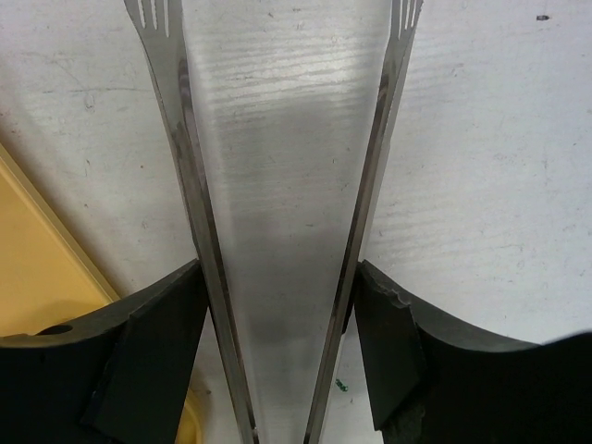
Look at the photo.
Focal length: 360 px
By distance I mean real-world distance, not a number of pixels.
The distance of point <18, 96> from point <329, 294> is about 6 inches.
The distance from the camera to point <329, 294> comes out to 6 inches.
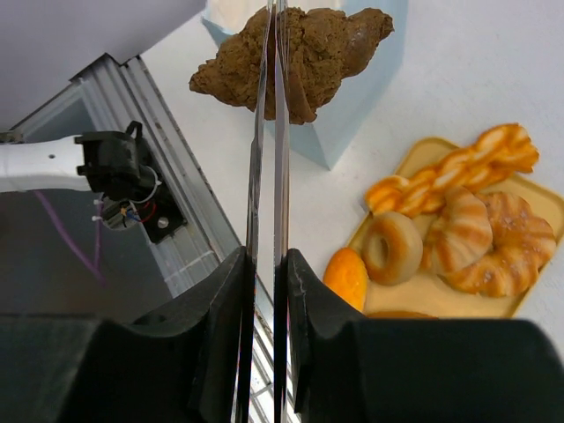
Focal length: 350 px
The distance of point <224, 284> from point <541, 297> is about 19 inches.
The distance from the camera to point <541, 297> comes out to 17 inches.
